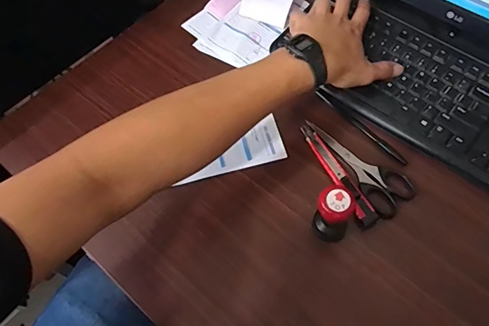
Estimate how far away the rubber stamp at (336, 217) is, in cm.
41.3
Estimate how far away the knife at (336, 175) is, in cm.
47.6
